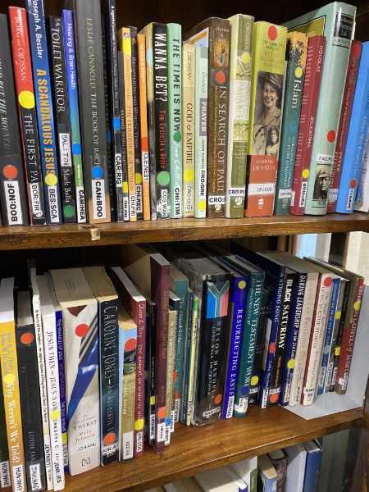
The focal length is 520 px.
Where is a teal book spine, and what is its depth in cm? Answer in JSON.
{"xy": [175, 120], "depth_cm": 57.7}
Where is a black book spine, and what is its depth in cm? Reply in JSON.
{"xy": [61, 120], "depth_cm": 53.0}
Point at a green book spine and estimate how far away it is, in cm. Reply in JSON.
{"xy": [239, 112], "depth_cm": 59.0}
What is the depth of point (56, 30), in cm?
51.4
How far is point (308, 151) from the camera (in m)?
0.635
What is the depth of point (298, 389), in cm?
72.6
